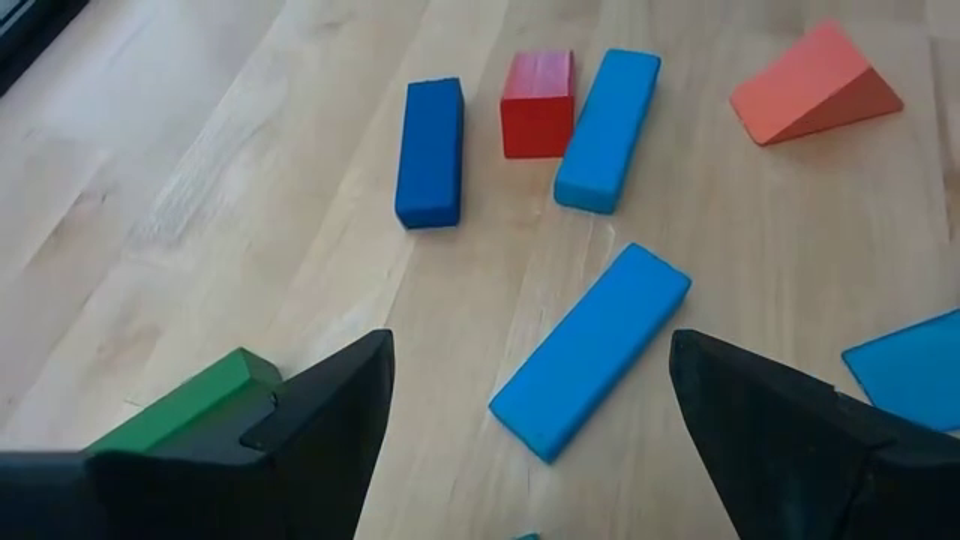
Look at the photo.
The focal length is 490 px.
I'm wondering whether the blue block at pixel (x=564, y=380) is less wide than 0.01 meters.
Answer:
Nope
How long is the blue block at pixel (x=564, y=380) in reality?
Answer:
0.075 meters
Tell me if the red block at pixel (x=537, y=89) would slide into a 0.05 meters opening without touching the sides.
Answer:
Yep
